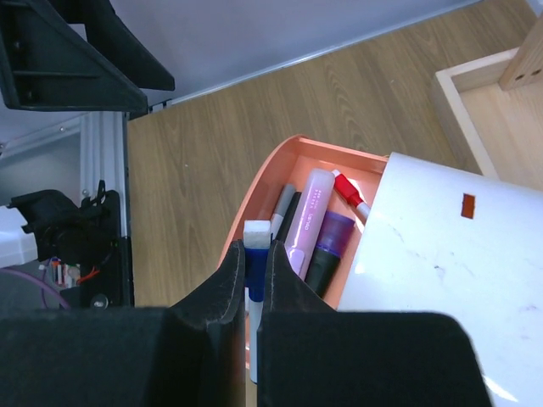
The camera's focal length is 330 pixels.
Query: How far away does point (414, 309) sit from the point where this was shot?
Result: 18.5 cm
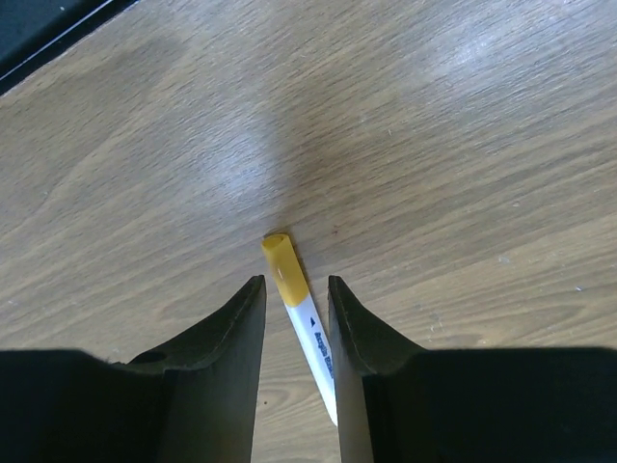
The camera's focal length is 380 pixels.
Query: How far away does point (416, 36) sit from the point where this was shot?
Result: 12.1 cm
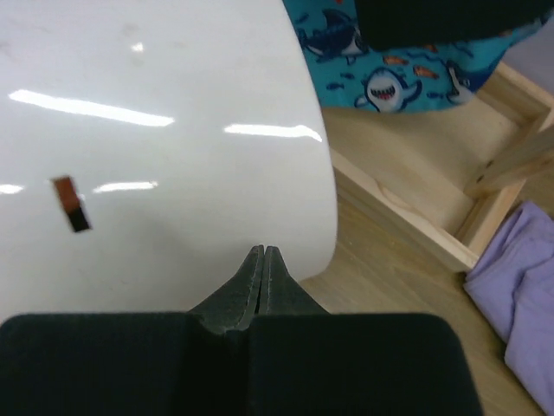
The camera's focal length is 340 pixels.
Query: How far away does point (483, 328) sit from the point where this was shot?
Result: 36.7 cm
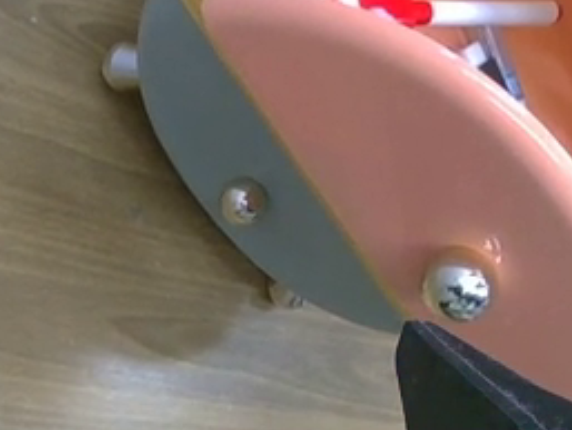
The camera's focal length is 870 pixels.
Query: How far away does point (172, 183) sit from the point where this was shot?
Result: 46.3 cm
